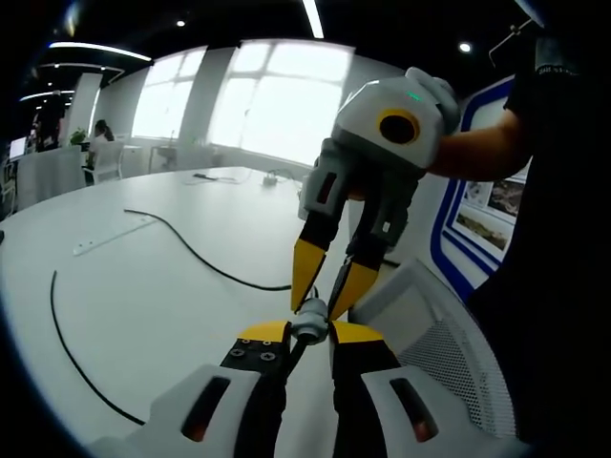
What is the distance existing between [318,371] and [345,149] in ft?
0.92

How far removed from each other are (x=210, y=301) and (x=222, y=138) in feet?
9.56

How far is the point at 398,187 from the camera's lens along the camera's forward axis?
154 mm

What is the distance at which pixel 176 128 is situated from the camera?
8.671 feet

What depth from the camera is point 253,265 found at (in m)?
0.45

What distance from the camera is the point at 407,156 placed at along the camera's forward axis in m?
0.13

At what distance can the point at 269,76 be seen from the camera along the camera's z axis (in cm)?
212.3

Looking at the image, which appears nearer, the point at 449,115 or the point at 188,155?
the point at 449,115

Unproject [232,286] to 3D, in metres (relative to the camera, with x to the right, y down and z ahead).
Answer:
(-0.148, 0.105, 0.360)

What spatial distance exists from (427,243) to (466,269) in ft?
2.54

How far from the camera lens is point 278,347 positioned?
7.9cm

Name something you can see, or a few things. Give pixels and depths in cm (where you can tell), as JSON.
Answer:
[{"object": "short black stretch", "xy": [293, 361]}, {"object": "gland", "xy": [309, 324], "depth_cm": 11.0}]

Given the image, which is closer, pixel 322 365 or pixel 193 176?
pixel 322 365

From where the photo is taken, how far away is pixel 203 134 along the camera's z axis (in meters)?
2.55

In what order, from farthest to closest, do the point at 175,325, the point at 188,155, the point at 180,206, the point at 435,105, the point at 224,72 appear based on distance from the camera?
1. the point at 224,72
2. the point at 188,155
3. the point at 180,206
4. the point at 175,325
5. the point at 435,105

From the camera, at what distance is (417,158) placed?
0.412 ft

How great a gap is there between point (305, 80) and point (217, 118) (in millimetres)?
1422

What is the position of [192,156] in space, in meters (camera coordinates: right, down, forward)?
(-1.046, -0.673, 1.506)
